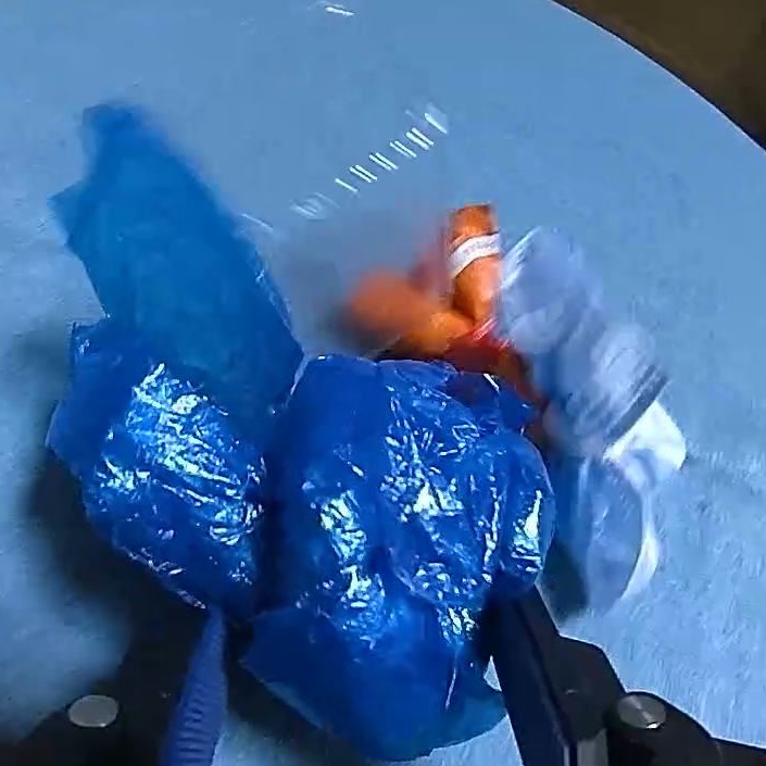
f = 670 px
- is the blue plastic bag near (411, 501) over 0.07 meters wide
Write 1 for yes and 0 for no.
- 0
- What's the camera's distance to the blue plastic bag near (411, 501)?
- 0.098 meters, roughly.
